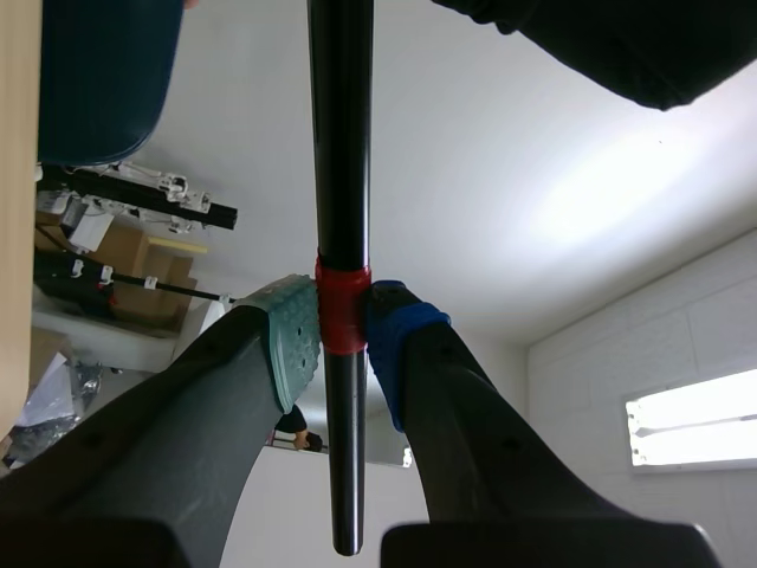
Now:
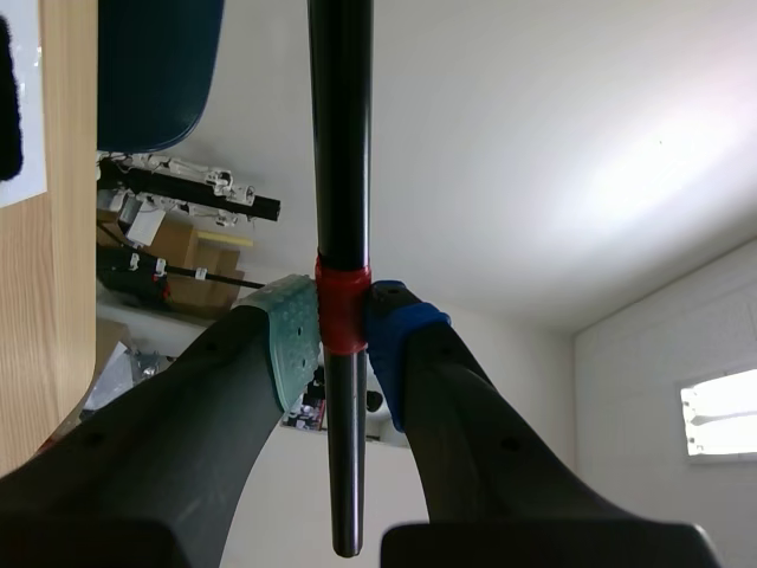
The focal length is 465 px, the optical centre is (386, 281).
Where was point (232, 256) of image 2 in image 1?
[184, 264]
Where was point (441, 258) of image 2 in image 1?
[400, 271]
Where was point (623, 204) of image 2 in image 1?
[576, 223]
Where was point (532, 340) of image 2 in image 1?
[487, 353]
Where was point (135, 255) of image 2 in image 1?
[79, 261]
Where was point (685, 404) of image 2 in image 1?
[630, 416]
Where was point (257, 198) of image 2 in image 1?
[213, 205]
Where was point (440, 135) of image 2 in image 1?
[402, 150]
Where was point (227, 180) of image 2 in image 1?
[182, 186]
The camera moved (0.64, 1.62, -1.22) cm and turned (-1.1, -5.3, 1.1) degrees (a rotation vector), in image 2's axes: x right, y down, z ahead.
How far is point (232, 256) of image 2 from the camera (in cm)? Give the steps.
Same point in image 1: (184, 264)
Lens distortion: small
Corrected for the turn = (184, 264) rotated by (1.1, 5.3, -1.1) degrees = (233, 259)
Parallax in y = 259 - 256 = 3 px, too small to triangulate
Estimated depth ≈ 252.3 cm
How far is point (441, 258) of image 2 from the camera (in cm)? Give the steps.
Same point in image 1: (400, 271)
Lens distortion: small
Corrected for the turn = (400, 271) rotated by (1.1, 5.3, -1.1) degrees = (443, 261)
Parallax in y = 261 - 258 = 3 px, too small to triangulate
Estimated depth ≈ 231.1 cm
